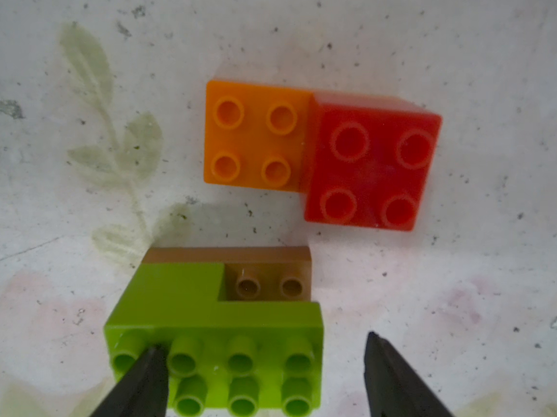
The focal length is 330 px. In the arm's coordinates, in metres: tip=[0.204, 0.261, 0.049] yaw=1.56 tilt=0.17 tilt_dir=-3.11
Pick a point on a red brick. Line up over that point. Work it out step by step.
Red brick: at (372, 161)
Where the gripper would land: (266, 359)
Offset right in the picture ~ 0.026 m
Offset up in the picture ~ 0.054 m
Picture right, in the arm's axes = (cos(yaw), sin(yaw)) = (cos(1.56), sin(1.56)) = (0.011, 1.000)
Picture up, in the arm's axes = (-sin(yaw), cos(yaw)) = (-1.000, 0.011)
Move = offset right * picture right + offset up * picture up = 0.026 * (0.011, 1.000) + 0.054 * (-1.000, 0.011) = (-0.054, 0.027) m
Goal = tip + move = (0.204, 0.261) + (-0.054, 0.027) = (0.150, 0.288) m
Distance to move = sqrt((-0.054)**2 + 0.027**2) = 0.060 m
Lined up before the move (within 0.02 m)? 0.060 >= 0.02, so no
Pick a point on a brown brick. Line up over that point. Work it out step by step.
Brown brick: at (269, 285)
Where the gripper would land: (266, 359)
Offset right in the picture ~ 0.000 m
Offset up in the picture ~ 0.006 m
Picture right, in the arm's axes = (cos(yaw), sin(yaw)) = (cos(1.56), sin(1.56)) = (0.011, 1.000)
Picture up, in the arm's axes = (-sin(yaw), cos(yaw)) = (-1.000, 0.011)
Move = offset right * picture right + offset up * picture up = 0.000 * (0.011, 1.000) + 0.006 * (-1.000, 0.011) = (-0.006, 0.000) m
Goal = tip + move = (0.204, 0.261) + (-0.006, 0.000) = (0.198, 0.261) m
Distance to move = sqrt((-0.006)**2 + 0.000**2) = 0.006 m
Lined up before the move (within 0.02 m)? 0.006 < 0.02, so yes
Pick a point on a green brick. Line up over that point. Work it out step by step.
Green brick: at (216, 342)
Where the gripper would land: (266, 359)
Offset right in the picture ~ -0.015 m
Offset up in the picture ~ 0.007 m
Picture right, in the arm's axes = (cos(yaw), sin(yaw)) = (cos(1.56), sin(1.56)) = (0.011, 1.000)
Picture up, in the arm's axes = (-sin(yaw), cos(yaw)) = (-1.000, 0.011)
Move = offset right * picture right + offset up * picture up = -0.015 * (0.011, 1.000) + 0.007 * (-1.000, 0.011) = (-0.007, -0.015) m
Goal = tip + move = (0.204, 0.261) + (-0.007, -0.015) = (0.197, 0.246) m
Distance to move = sqrt((-0.007)**2 + (-0.015)**2) = 0.017 m
Lined up before the move (within 0.02 m)? 0.017 < 0.02, so yes
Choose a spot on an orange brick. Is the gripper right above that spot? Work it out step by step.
Orange brick: at (255, 136)
Where the gripper would land: (266, 359)
Offset right in the picture ~ -0.005 m
Offset up in the picture ~ 0.057 m
Picture right, in the arm's axes = (cos(yaw), sin(yaw)) = (cos(1.56), sin(1.56)) = (0.011, 1.000)
Picture up, in the arm's axes = (-sin(yaw), cos(yaw)) = (-1.000, 0.011)
Move = offset right * picture right + offset up * picture up = -0.005 * (0.011, 1.000) + 0.057 * (-1.000, 0.011) = (-0.057, -0.004) m
Goal = tip + move = (0.204, 0.261) + (-0.057, -0.004) = (0.147, 0.257) m
Distance to move = sqrt((-0.057)**2 + (-0.004)**2) = 0.057 m
Lined up (within 0.02 m)? 0.057 >= 0.02, so no
